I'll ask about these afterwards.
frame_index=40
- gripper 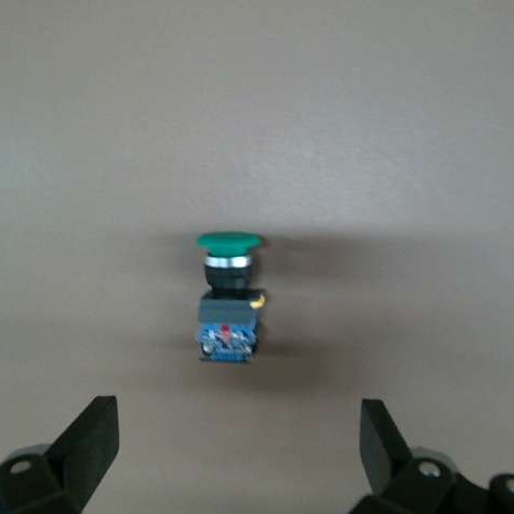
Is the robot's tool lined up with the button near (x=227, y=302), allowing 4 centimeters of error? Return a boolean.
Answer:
True
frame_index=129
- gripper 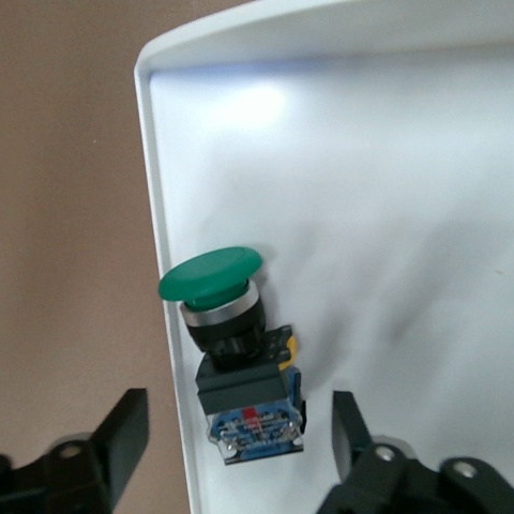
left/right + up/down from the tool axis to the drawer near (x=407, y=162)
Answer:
6.3 centimeters right, 9.7 centimeters up.
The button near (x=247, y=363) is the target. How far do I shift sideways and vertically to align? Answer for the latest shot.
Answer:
0.2 centimeters right, 1.8 centimeters up.
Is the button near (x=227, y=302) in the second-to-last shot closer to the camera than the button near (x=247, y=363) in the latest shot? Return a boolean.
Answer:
False
